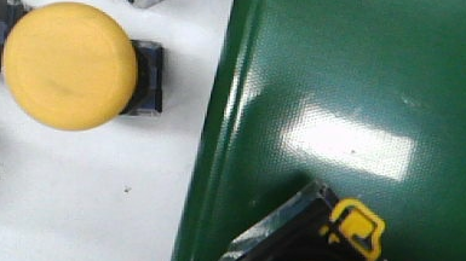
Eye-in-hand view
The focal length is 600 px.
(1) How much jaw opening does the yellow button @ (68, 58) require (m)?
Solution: Approximately 0.037 m.
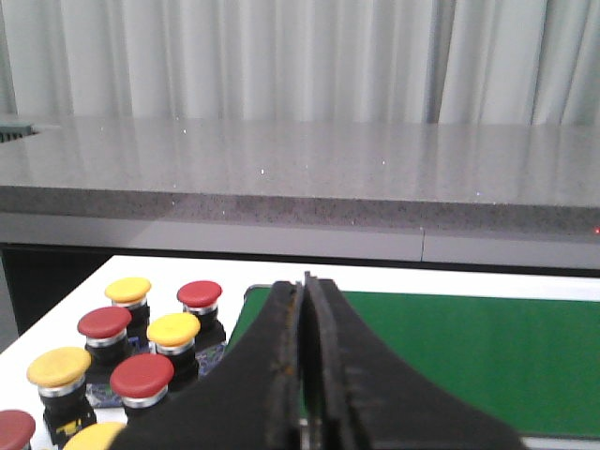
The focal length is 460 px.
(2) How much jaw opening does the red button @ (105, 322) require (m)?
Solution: Approximately 0.036 m.
